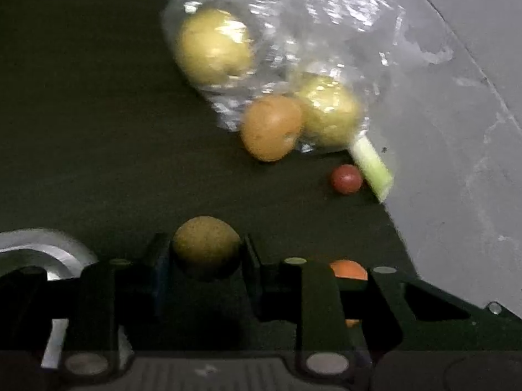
(1) If someone pokes the left side of the small round brown fruit at (205, 242) from the camera's perspective, does it slide closer or farther with respect to the tiny red fruit at (346, 180)?
Solution: Closer
(2) If a sonar at the camera pinged, whose echo would come back last, the tiny red fruit at (346, 180) or the small round brown fruit at (205, 242)?
Solution: The tiny red fruit
(3) If the gripper drifted off the tiny red fruit at (346, 180) and ended up over the small round brown fruit at (205, 242), which way did it drift, right or left?
Solution: Left
